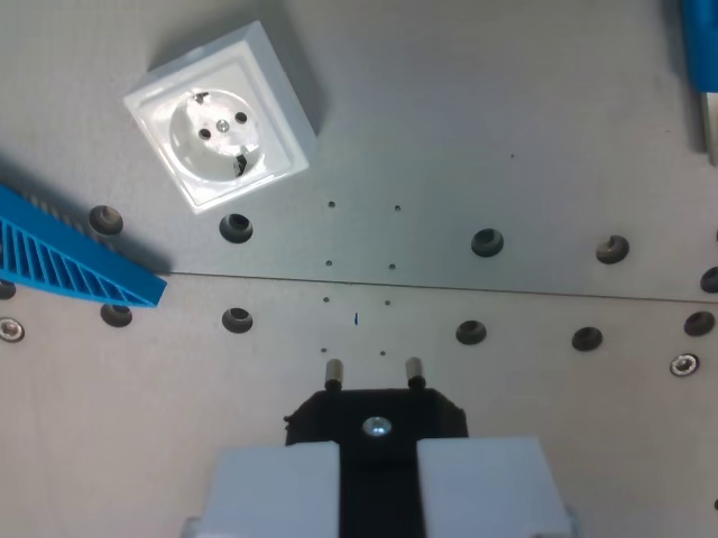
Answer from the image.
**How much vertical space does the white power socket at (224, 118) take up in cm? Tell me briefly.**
It stands 4.9 cm high.

